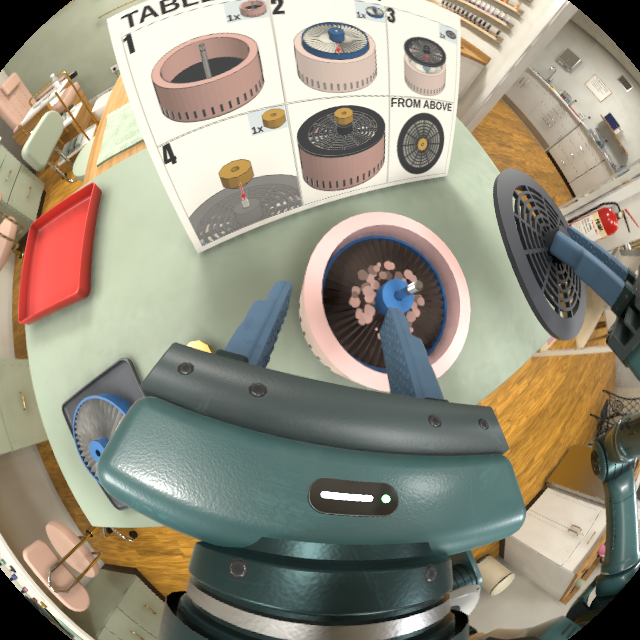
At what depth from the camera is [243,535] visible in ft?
0.10

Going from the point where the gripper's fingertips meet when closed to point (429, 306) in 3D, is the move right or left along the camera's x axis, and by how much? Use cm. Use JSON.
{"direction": "right", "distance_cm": 10.5}

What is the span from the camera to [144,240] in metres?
0.26

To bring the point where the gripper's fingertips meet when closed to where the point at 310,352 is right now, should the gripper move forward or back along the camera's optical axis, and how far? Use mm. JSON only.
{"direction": "forward", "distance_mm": 120}

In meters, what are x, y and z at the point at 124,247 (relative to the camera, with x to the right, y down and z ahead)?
(-0.275, -0.102, 0.255)

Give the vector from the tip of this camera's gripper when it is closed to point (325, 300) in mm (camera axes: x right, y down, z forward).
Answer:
(-6, -10, 72)

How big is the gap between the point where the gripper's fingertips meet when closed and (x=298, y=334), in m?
0.13

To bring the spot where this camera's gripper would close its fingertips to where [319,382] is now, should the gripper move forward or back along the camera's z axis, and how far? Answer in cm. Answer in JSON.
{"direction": "back", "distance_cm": 8.6}

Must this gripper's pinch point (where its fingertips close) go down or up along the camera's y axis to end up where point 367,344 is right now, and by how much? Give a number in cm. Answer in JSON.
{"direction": "down", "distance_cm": 3.0}

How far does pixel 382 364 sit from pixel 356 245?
11.8cm

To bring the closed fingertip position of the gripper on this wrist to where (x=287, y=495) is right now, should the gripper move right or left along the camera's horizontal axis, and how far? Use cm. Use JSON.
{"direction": "left", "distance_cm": 1.7}

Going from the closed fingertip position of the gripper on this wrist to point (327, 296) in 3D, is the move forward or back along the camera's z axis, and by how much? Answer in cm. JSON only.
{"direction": "forward", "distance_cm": 7.5}

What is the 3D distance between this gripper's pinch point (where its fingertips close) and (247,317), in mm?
64

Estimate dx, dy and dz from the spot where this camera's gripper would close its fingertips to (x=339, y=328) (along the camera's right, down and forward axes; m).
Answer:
(0.007, 0.015, 0.071)

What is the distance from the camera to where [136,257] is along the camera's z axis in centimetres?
25.6

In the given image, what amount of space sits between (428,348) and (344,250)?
13.1cm

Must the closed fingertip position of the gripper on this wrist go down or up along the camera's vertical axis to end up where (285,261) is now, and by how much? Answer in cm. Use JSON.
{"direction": "up", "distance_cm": 6.2}

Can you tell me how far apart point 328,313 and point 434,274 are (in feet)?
0.41

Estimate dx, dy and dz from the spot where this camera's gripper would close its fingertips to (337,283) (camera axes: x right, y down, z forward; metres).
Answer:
(0.005, -0.026, 0.072)

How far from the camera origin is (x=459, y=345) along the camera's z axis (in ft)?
0.69
